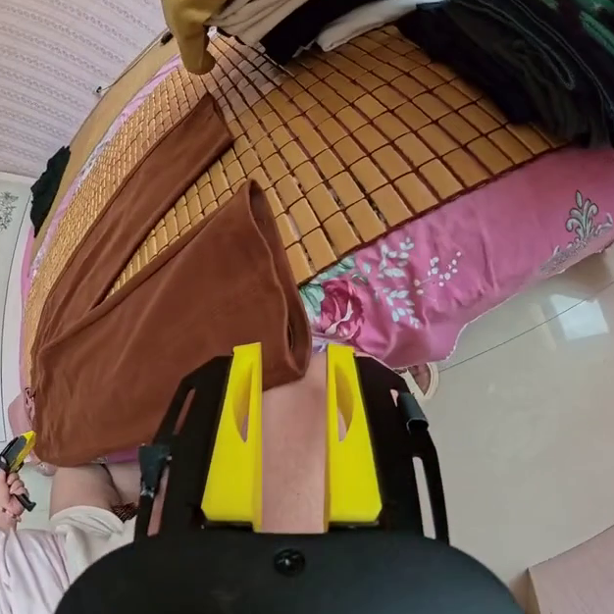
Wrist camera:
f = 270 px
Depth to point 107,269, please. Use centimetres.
48
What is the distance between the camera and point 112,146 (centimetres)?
72
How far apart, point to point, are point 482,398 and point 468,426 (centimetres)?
8
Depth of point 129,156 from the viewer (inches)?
23
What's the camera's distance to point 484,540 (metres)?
0.52
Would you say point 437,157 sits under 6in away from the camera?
No.
